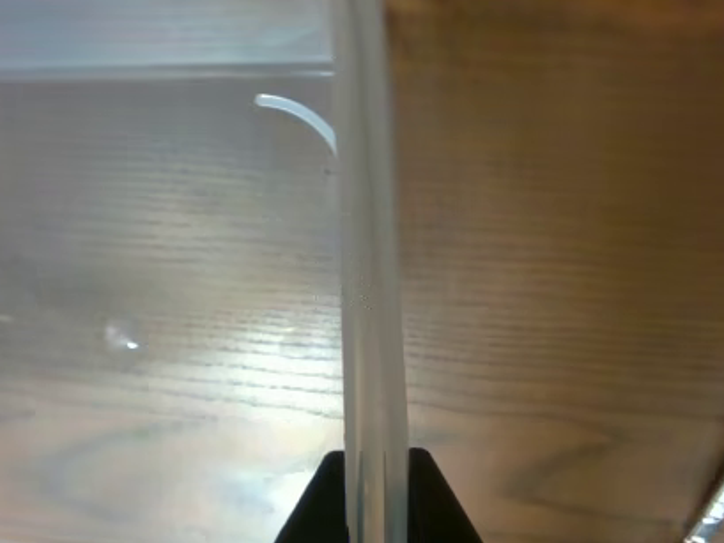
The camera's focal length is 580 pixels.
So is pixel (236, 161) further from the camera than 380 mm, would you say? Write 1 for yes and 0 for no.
0

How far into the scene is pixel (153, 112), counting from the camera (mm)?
It's 200 mm away.

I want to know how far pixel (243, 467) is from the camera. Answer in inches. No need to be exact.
It's roughly 11 in from the lens.

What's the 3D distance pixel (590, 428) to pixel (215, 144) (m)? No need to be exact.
Around 0.21 m.

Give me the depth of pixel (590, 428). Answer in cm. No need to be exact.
Close to 27 cm.

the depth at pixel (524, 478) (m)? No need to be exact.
Approximately 0.28 m.

